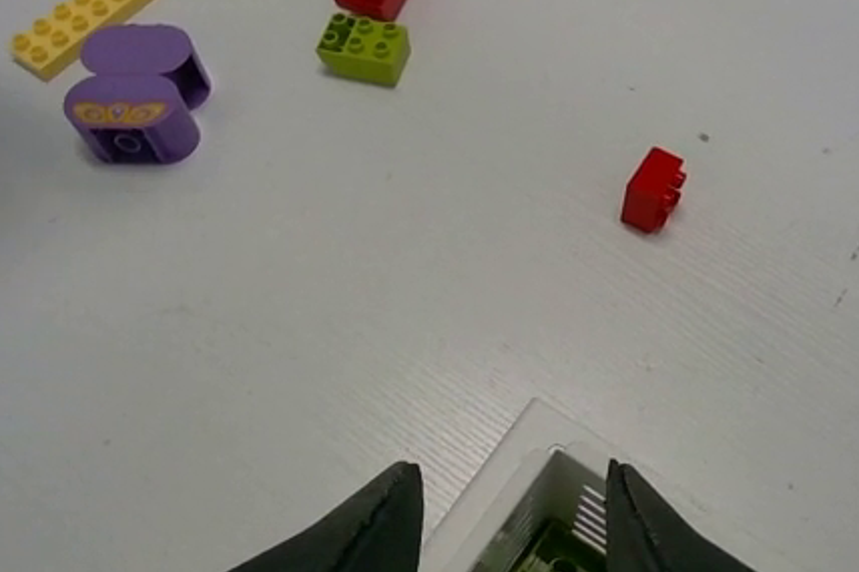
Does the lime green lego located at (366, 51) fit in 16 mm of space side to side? No.
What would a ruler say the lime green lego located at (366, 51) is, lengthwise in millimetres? 53
